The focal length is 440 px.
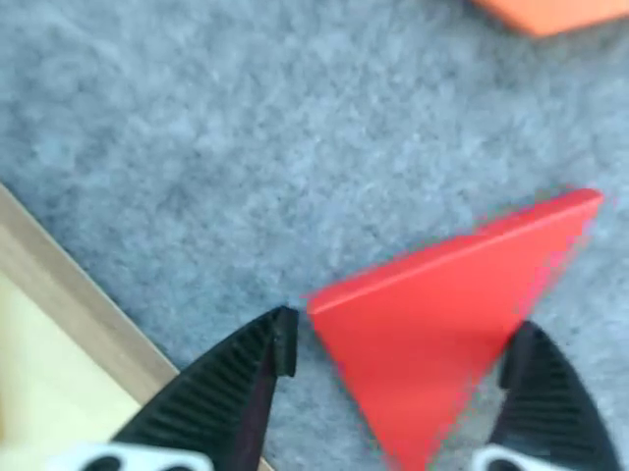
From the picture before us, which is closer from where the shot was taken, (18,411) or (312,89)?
(312,89)

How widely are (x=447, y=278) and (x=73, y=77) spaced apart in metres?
0.09

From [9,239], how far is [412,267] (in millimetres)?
89

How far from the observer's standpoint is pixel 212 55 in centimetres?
8.8

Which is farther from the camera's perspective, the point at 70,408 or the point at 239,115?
the point at 70,408

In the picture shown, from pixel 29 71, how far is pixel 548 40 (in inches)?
4.06

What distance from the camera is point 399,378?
11.6 cm

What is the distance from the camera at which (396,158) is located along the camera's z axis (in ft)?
0.32

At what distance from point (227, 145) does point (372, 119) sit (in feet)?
0.10

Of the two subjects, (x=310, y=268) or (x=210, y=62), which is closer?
(x=210, y=62)

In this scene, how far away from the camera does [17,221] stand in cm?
10.0

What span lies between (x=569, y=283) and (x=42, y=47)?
130mm

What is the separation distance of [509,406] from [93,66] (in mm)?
106

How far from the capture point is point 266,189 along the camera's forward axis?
101mm

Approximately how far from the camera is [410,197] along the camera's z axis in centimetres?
10.2

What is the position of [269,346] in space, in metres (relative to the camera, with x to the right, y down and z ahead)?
(-0.013, 0.026, 0.103)

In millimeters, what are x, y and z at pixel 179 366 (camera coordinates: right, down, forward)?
(-41, 36, 124)

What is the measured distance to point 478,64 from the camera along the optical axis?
3.50 inches

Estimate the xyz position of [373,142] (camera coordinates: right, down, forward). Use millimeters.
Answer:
(11, -20, 96)

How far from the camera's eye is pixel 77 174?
9.9cm

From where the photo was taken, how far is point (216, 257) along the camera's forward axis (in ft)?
0.35
